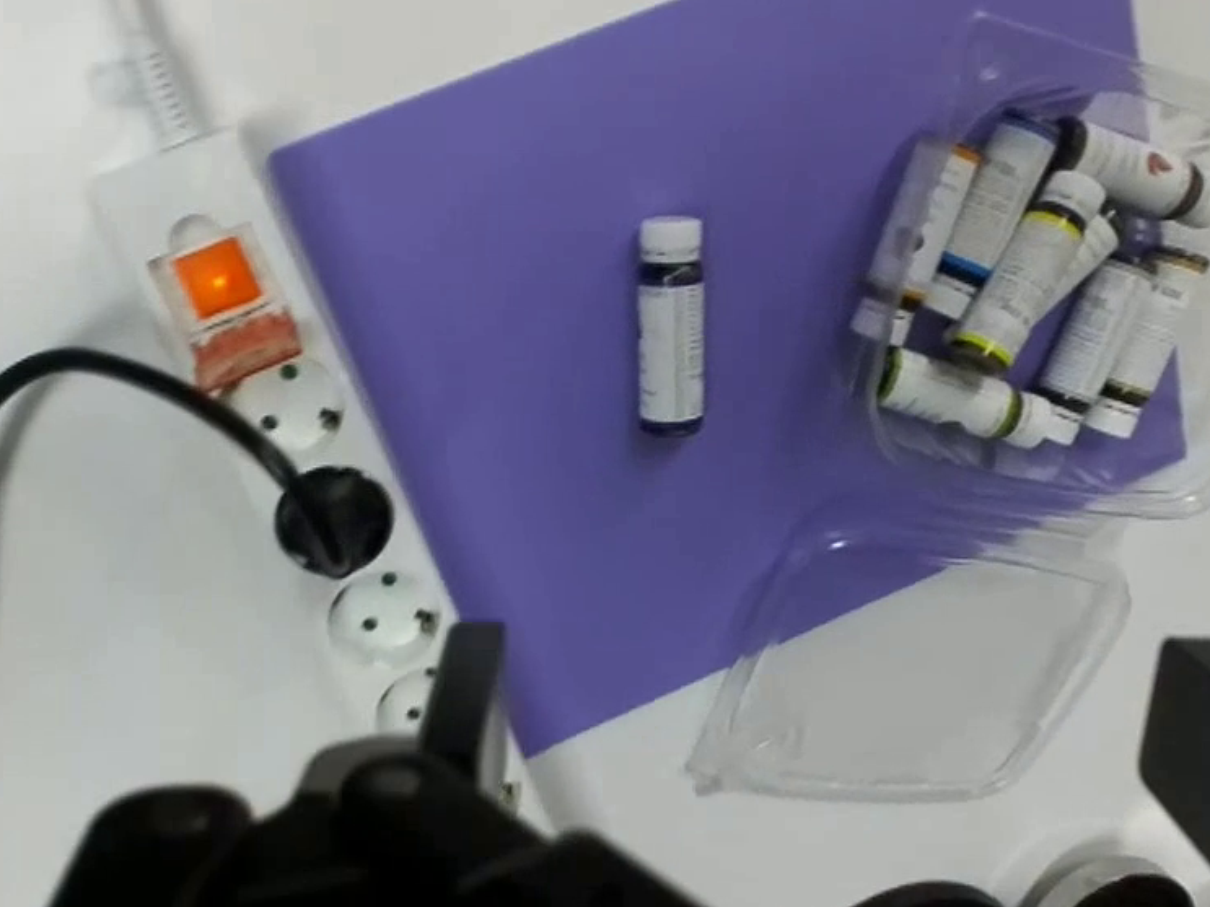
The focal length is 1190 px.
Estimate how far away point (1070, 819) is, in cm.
60.5
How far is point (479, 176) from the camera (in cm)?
41.7
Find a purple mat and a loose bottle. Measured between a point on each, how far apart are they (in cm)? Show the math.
Purple mat: at (538, 354), depth ≈ 44.4 cm
Loose bottle: at (671, 326), depth ≈ 43.0 cm
Difference in the image plane ≈ 4.9 cm
Depth difference = 44.4 - 43.0 = 1.4 cm
Straight-line distance = √(difference in the image plane² + depth difference²) = √(4.9² + 1.4²) = 5.1 cm
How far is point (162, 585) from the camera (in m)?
0.44
